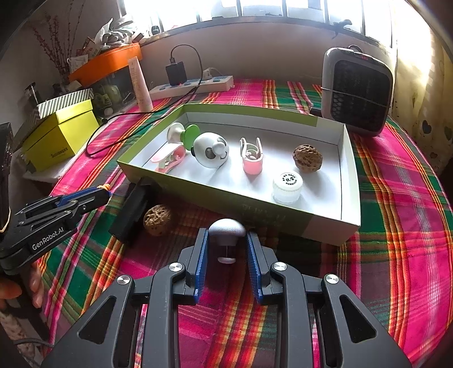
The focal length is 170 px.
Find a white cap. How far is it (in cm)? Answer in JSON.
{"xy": [286, 185], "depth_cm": 14.0}
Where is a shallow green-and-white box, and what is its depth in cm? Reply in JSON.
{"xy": [334, 219], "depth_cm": 9.6}
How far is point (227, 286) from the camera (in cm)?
11.3
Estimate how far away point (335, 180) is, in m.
0.16
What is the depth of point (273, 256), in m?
0.09
